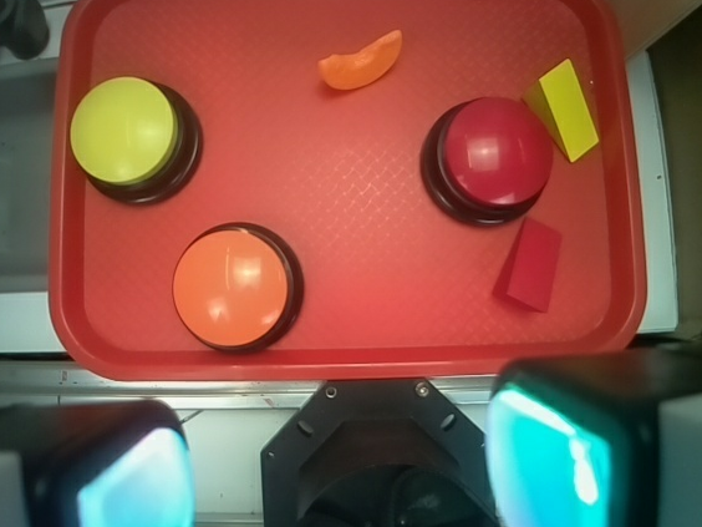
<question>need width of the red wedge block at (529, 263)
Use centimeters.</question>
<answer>~3.5 cm</answer>
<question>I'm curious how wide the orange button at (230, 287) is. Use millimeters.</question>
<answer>~71 mm</answer>
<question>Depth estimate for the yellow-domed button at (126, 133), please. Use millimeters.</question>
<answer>~256 mm</answer>
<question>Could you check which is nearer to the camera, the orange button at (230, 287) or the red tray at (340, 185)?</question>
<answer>The orange button</answer>
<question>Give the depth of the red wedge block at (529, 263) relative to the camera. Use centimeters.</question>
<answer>~28.0 cm</answer>
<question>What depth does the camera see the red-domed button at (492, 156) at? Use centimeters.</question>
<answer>~25.8 cm</answer>
